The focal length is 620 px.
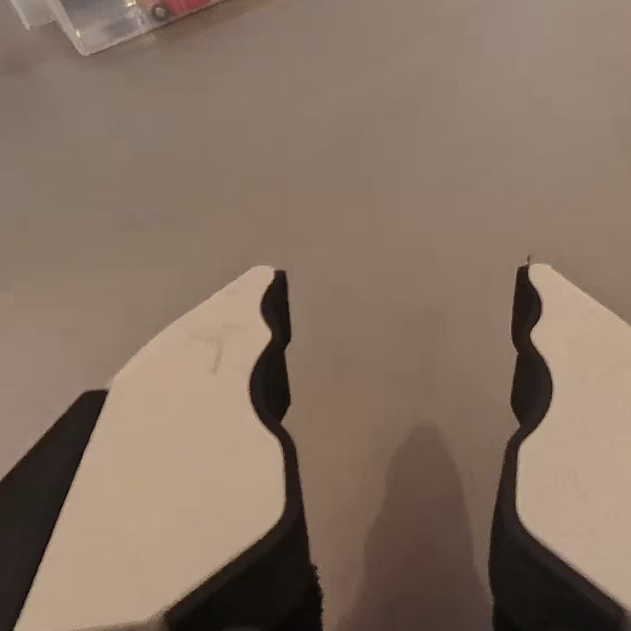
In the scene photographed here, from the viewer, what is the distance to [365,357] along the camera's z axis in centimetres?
21.1

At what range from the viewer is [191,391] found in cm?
9.4

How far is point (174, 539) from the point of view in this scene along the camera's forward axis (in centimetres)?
7.3

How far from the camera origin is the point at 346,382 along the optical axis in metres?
0.207

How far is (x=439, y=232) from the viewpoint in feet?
0.786

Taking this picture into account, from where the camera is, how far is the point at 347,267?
23.8 cm

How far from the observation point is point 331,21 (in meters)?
0.352

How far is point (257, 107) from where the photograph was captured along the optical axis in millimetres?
314

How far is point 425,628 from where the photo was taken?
15.7 cm
